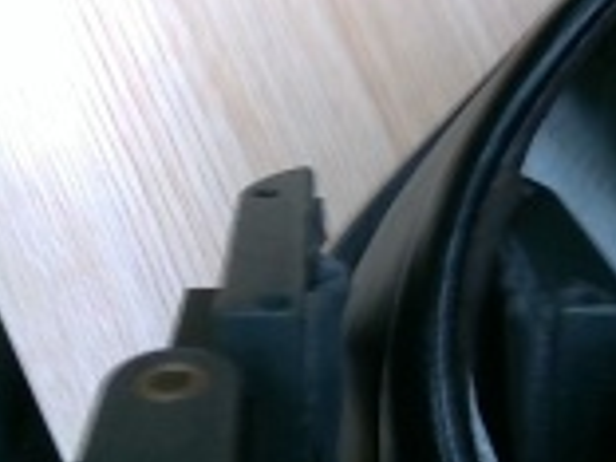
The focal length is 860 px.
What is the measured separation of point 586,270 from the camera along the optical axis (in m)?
0.08

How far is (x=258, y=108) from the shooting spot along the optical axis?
170 mm

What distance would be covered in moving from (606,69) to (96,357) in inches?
4.53

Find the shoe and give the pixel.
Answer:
(436, 278)

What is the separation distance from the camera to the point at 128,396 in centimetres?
6.8

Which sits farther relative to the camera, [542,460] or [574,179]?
[574,179]

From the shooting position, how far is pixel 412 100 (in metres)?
0.17

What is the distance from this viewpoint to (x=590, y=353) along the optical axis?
0.240 feet

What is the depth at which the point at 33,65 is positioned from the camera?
17.3 centimetres

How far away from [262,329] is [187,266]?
0.322ft

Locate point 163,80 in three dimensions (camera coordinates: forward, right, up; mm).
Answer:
(171, -29, 30)

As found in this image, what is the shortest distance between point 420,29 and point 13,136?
0.08 m

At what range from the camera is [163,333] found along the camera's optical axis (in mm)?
171

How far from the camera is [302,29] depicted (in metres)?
0.17

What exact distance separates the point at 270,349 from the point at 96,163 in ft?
0.35

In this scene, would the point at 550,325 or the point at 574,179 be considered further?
the point at 574,179

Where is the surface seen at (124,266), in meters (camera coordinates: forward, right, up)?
(0.172, -0.036, -0.007)
